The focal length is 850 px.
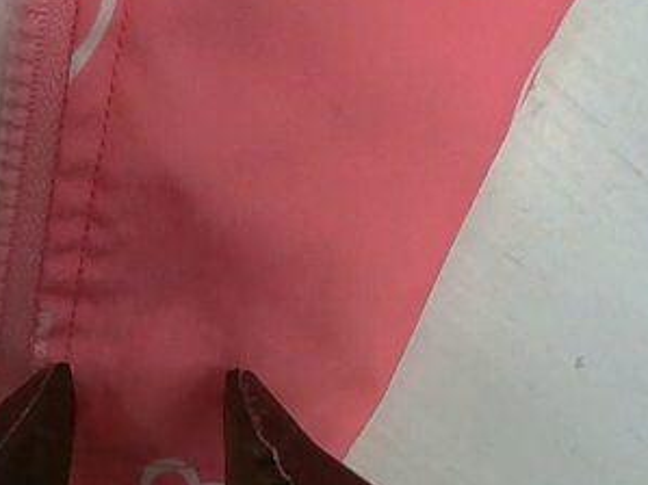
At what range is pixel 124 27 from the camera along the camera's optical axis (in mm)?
134

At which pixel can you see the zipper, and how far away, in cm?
(42, 89), 13.5 cm

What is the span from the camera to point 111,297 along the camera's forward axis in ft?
0.479

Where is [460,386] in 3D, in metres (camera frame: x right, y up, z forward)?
(0.026, -0.028, 0.172)

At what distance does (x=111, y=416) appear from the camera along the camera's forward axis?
0.152m

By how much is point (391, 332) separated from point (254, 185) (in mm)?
40

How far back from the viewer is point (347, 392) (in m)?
0.163

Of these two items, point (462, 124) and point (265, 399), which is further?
point (462, 124)

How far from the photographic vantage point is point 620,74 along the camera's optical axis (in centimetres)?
16.1

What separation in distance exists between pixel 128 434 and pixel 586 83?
0.103 m

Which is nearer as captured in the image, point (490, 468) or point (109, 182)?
point (109, 182)

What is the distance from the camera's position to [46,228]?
141mm

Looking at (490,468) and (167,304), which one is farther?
(490,468)

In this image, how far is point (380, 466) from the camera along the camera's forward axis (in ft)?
0.569

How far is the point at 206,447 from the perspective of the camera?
15.6 cm

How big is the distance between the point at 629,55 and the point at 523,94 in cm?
2.0

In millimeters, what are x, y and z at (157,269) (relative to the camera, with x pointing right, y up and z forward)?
(-29, -5, 146)

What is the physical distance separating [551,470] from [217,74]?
106 millimetres
